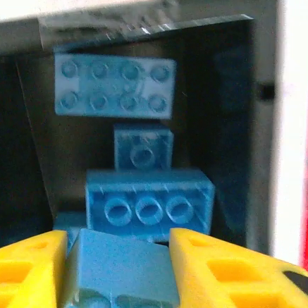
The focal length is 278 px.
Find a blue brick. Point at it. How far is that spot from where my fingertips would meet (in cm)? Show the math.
Where the fingertips would meet: pixel (117, 244), depth ≈ 9.3 cm
Blue brick: pixel (118, 276), depth ≈ 7.5 cm
Forward = object depth - fingertip depth = 7.5 - 9.3 = -1.8 cm
Right of the fingertips ≈ 0.0 cm
Down from the fingertips ≈ 0.2 cm
Distance = √(forward² + right² + down²) = √((-1.8)² + 0.0² + 0.2²) = 1.8 cm
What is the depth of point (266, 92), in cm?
9.6
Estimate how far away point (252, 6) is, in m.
0.088
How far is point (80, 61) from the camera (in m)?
0.142
